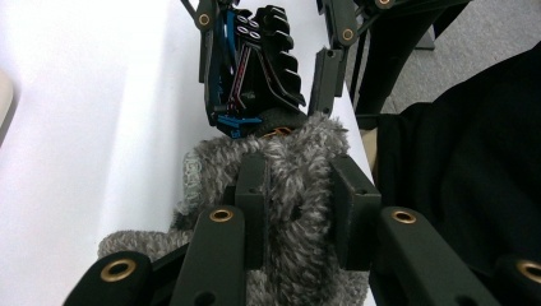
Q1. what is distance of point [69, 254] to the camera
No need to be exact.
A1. Around 193 mm.

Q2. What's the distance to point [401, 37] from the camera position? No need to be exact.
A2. It's about 386 mm away.

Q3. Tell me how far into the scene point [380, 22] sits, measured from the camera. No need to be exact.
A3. It's 367 mm away.

